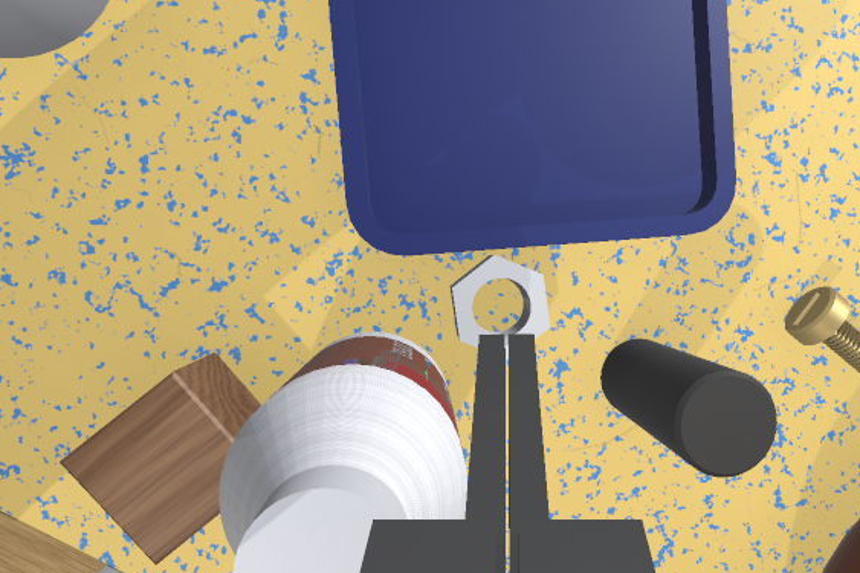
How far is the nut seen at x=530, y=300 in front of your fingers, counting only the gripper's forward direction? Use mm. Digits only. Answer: 88
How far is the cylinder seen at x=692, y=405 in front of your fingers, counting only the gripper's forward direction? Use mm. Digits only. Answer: 30
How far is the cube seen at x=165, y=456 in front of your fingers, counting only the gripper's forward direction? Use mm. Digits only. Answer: 35
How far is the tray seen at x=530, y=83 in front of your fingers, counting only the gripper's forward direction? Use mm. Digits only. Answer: 130
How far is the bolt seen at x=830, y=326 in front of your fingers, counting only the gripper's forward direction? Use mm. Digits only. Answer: 92
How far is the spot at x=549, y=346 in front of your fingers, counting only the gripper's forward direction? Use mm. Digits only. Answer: 98
